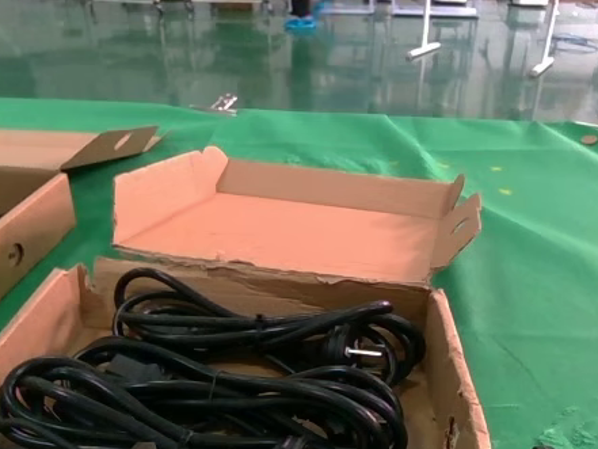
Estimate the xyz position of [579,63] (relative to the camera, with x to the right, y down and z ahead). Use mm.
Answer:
(1849, -1065, 3418)

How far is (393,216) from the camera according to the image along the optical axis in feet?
1.564

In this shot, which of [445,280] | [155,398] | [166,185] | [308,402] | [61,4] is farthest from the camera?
[61,4]

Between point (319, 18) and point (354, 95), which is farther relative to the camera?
point (319, 18)

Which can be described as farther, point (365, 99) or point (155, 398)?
point (365, 99)

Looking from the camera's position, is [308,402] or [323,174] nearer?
[308,402]

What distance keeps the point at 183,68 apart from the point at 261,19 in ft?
4.464

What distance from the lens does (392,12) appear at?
14.385ft

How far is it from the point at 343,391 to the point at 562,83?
3.353 m

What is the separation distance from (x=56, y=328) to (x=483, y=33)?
4259 millimetres

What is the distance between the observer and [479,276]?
399 mm

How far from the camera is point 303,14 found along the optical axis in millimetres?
4513

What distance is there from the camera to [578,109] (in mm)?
2762

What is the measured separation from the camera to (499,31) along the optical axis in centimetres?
401.0

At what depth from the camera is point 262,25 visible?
449.2cm

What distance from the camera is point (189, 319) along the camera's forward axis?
322 mm

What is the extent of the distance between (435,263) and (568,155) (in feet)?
1.073

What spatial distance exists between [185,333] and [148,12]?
526.6 cm

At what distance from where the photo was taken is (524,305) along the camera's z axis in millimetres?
367

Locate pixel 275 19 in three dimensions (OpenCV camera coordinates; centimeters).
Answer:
(-19.5, -177.4, 467.1)

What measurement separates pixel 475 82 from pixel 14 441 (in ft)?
10.772

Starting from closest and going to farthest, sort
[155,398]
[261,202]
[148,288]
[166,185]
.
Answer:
[155,398]
[148,288]
[166,185]
[261,202]

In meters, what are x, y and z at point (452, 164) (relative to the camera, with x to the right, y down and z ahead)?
(0.166, -0.065, 0.571)
